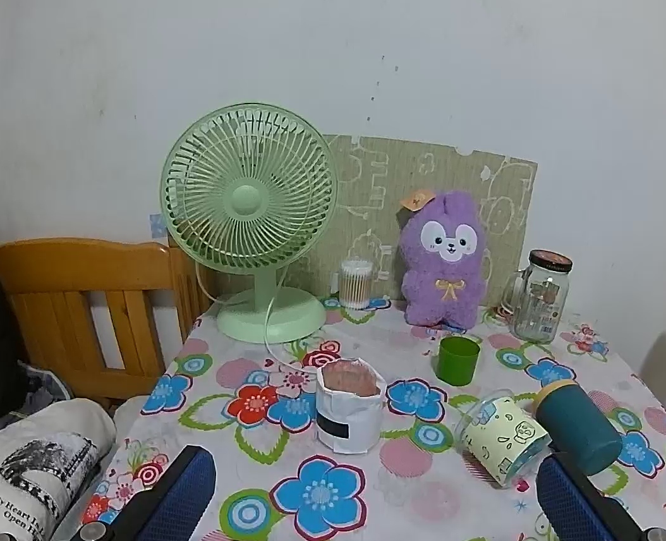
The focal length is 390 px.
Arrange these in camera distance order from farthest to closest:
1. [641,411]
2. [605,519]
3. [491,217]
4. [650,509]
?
[491,217] > [641,411] > [650,509] > [605,519]

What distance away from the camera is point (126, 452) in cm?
33.2

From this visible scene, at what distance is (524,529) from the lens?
24.9 cm

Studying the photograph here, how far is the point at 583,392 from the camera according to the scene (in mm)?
350

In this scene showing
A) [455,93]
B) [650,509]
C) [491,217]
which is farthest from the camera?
[491,217]

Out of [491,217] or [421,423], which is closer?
[421,423]

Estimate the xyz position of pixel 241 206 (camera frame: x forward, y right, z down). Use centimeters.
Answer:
(43.5, -10.4, -7.4)

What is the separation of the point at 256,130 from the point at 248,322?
10.99 inches

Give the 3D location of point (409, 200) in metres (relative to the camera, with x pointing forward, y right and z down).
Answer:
(0.626, 0.123, -0.117)

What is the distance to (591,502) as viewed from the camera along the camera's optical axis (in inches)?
2.55

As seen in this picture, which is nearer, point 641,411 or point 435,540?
point 435,540

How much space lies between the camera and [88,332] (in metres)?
0.721

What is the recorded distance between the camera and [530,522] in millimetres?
256

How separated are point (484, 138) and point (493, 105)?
6.3 cm

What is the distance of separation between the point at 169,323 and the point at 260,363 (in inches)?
12.84

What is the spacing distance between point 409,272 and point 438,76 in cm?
34.0

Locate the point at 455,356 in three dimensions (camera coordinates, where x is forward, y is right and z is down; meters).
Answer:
(0.445, 0.149, 0.102)

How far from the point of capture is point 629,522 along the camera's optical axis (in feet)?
0.176

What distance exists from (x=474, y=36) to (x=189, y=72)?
47.9 cm

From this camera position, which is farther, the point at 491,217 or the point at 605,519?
the point at 491,217

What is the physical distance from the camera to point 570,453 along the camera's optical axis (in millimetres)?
303

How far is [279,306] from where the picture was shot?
61.3 centimetres

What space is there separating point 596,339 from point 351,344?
0.455 metres
